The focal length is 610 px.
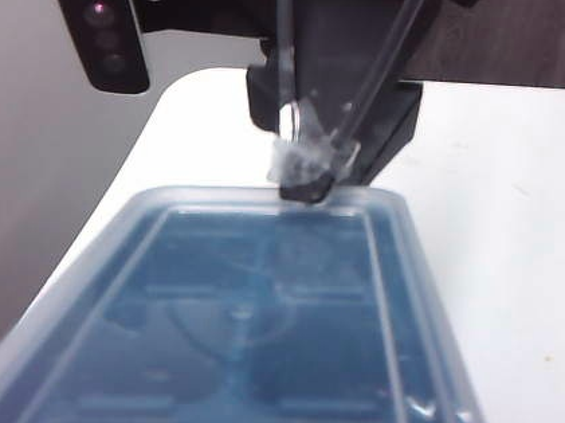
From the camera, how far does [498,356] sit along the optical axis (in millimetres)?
360

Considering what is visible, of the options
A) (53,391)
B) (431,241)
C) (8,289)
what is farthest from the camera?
(8,289)

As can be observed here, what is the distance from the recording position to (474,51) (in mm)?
1600

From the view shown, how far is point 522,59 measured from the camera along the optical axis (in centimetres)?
154.2

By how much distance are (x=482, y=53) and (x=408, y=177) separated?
125.5cm

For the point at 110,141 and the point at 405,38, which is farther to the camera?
the point at 110,141

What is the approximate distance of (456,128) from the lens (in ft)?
1.655

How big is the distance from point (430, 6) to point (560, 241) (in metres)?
0.294

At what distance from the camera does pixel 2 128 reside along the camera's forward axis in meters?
0.794

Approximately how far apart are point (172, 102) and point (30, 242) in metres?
0.400

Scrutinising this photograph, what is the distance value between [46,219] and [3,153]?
0.419ft

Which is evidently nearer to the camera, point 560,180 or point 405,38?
point 405,38

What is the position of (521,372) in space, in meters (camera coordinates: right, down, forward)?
(0.136, 0.092, 0.351)

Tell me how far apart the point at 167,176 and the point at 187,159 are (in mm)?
25

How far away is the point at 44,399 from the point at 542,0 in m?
1.892

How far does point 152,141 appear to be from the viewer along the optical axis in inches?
22.26

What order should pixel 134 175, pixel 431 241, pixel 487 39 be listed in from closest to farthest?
pixel 431 241 < pixel 134 175 < pixel 487 39

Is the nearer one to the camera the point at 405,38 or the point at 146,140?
the point at 405,38

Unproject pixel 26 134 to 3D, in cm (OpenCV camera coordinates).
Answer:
(-34.8, -10.4, 83.0)

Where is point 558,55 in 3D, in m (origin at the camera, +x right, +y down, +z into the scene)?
(0.697, -0.393, 1.528)

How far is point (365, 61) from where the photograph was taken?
0.521 feet

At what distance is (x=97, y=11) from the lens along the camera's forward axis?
0.635 ft

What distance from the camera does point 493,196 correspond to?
1.461ft
